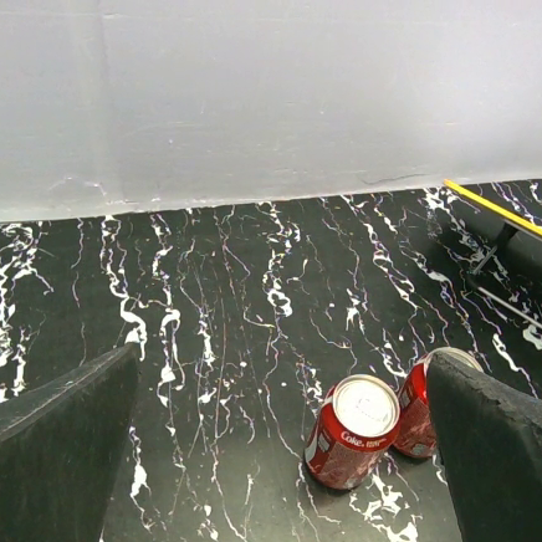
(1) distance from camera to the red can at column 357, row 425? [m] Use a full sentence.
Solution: The depth of the red can at column 357, row 425 is 0.371 m.
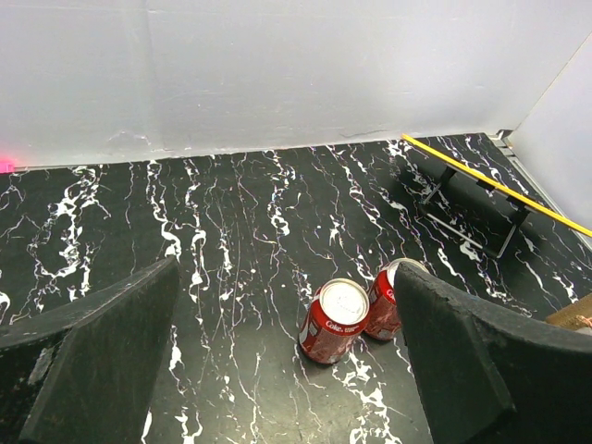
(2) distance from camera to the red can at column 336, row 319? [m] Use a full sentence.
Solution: The depth of the red can at column 336, row 319 is 0.370 m.
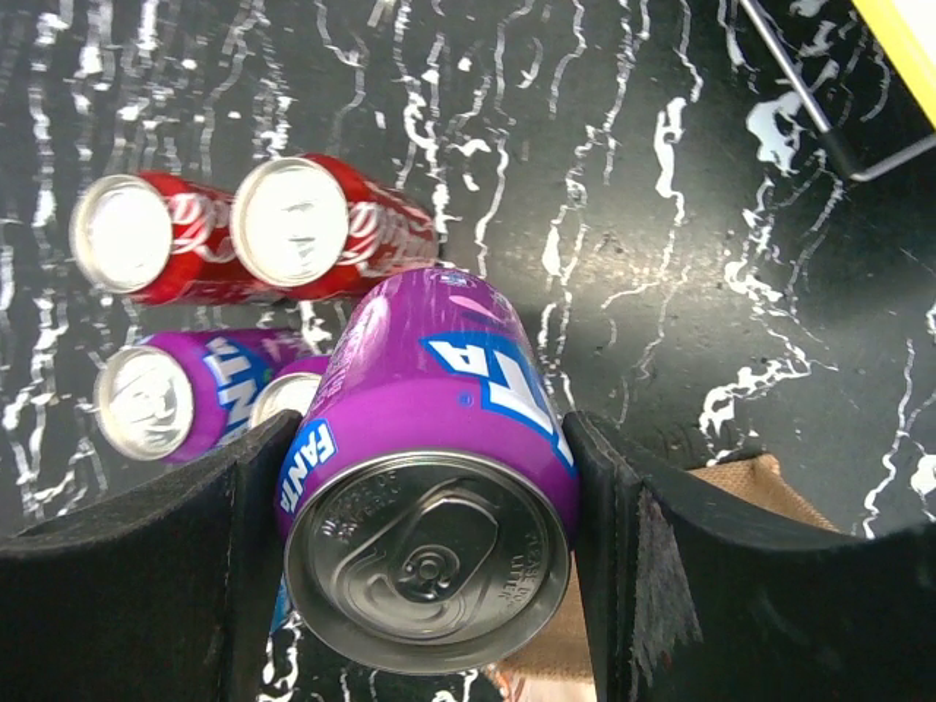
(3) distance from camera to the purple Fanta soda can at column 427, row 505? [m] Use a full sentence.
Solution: The depth of the purple Fanta soda can at column 427, row 505 is 0.103 m.
